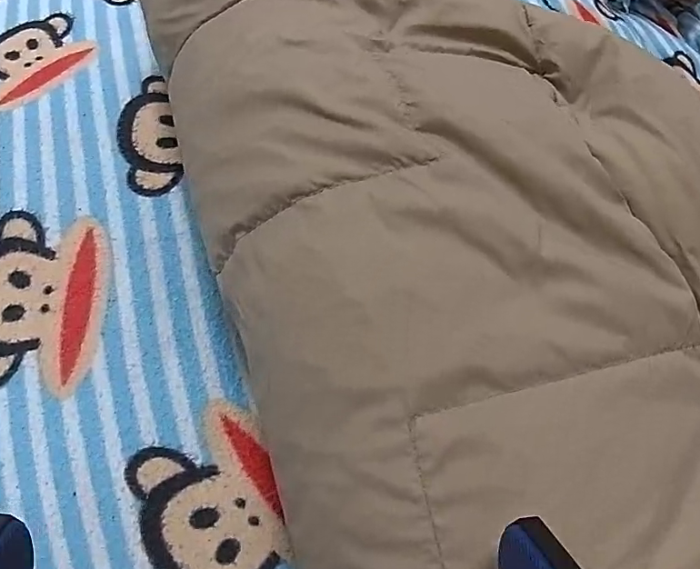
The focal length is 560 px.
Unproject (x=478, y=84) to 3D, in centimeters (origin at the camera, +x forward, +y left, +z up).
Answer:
(19.7, -4.9, 7.5)

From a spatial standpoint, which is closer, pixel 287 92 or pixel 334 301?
pixel 334 301

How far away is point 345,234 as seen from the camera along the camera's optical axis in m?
0.171

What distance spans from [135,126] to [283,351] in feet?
0.594

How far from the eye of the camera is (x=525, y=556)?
4.06 inches

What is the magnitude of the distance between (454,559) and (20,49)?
35.8 cm

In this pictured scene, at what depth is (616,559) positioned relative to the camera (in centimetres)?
13.5

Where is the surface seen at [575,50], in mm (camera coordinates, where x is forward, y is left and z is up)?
(215, -100, 103)

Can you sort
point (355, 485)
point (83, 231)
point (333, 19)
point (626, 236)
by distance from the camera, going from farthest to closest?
point (83, 231) > point (333, 19) > point (626, 236) > point (355, 485)

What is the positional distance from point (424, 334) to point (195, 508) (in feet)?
0.390

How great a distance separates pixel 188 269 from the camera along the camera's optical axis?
0.250 m

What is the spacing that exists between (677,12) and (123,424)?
635 mm

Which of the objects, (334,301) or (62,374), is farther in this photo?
(62,374)

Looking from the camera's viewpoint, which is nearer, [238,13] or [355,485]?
[355,485]

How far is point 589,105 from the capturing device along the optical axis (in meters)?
0.207

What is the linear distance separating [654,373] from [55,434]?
0.740ft

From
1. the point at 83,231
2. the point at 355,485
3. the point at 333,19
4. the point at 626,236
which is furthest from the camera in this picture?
the point at 83,231

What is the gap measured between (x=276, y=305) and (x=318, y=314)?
0.015 metres

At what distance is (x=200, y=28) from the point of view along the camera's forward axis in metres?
0.224

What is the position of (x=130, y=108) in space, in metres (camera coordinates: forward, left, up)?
(0.284, 0.118, 0.101)

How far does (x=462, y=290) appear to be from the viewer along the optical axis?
16.4cm

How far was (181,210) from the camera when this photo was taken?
26.4 centimetres

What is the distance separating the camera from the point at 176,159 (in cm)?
27.7
